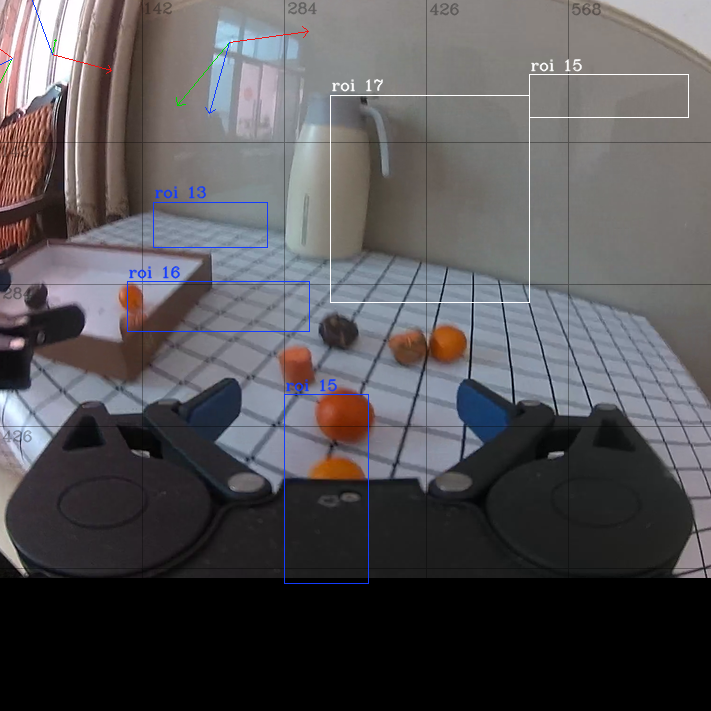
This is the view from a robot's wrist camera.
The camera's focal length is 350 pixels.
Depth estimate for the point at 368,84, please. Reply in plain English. From where the picture was taken, the point at 368,84 is about 54.4 cm away.
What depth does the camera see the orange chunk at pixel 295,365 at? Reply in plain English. The camera is separated from the orange chunk at pixel 295,365 by 28.6 cm.
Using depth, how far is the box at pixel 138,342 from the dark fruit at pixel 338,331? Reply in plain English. The estimated distance from the dark fruit at pixel 338,331 to the box at pixel 138,342 is 19.1 cm.
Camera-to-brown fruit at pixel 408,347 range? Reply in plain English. The brown fruit at pixel 408,347 sits 32.6 cm from the camera.
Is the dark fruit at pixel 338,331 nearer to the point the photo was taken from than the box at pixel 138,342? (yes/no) No
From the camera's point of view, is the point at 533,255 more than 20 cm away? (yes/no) Yes
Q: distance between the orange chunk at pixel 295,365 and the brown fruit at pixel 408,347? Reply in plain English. The orange chunk at pixel 295,365 and the brown fruit at pixel 408,347 are 10.8 cm apart.
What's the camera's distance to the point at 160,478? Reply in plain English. In this image, the depth of the point at 160,478 is roughly 5.1 cm.
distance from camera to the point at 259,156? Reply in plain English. The range from the camera to the point at 259,156 is 65.3 cm.
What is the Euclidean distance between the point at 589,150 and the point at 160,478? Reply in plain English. The direct distance between the point at 589,150 and the point at 160,478 works out to 65.9 cm.
